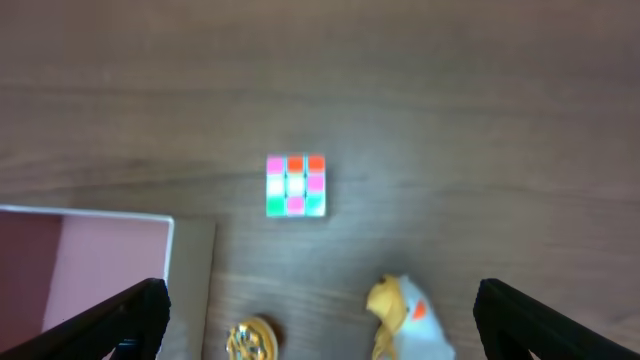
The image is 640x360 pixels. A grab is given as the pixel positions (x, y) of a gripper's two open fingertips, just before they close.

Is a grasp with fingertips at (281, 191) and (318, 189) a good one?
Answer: No

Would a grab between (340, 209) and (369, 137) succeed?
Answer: No

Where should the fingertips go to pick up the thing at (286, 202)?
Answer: [[264, 191], [336, 190]]

